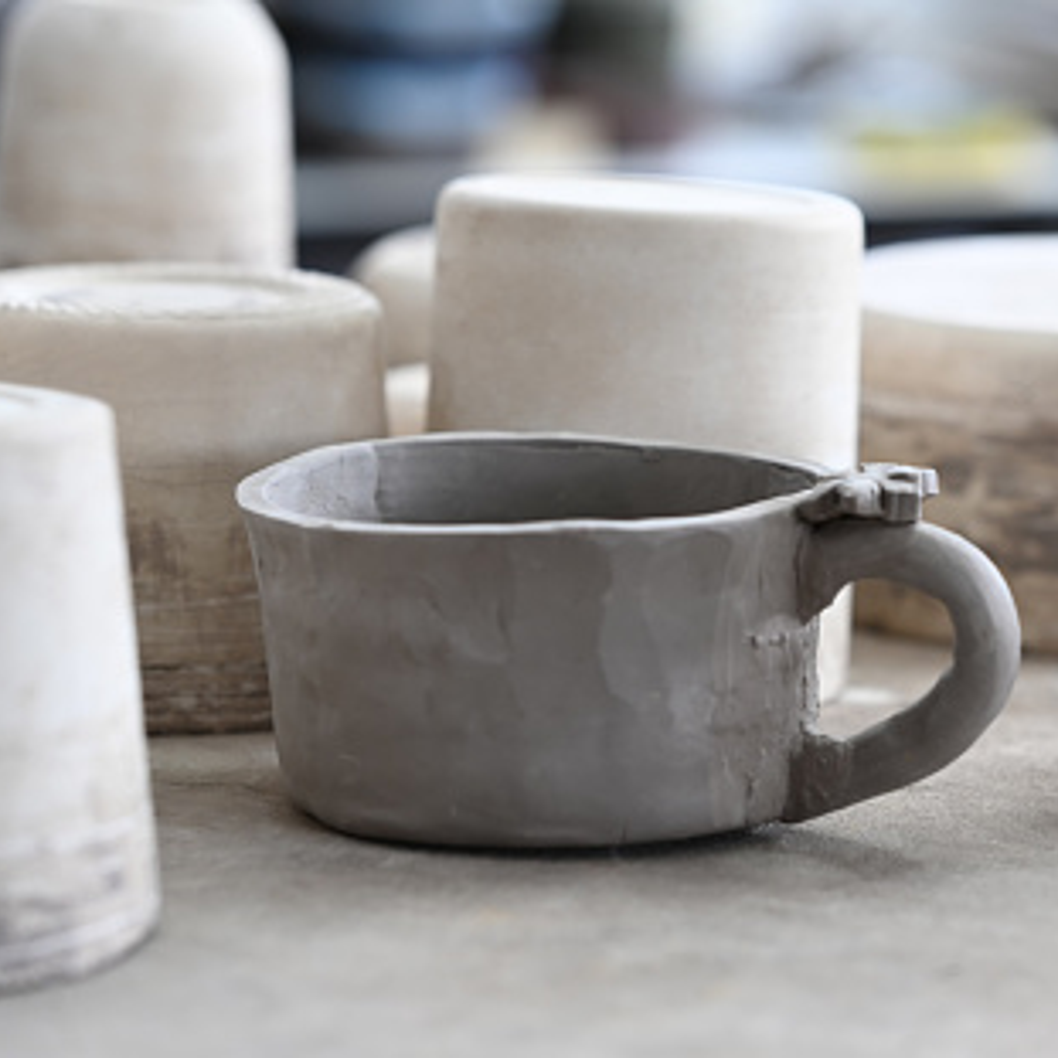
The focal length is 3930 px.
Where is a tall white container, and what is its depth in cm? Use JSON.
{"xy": [654, 318], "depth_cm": 90.9}
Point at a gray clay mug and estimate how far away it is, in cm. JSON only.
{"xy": [593, 637], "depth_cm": 80.5}
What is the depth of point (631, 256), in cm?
90.6
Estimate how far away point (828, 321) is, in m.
0.928
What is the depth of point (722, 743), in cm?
82.2
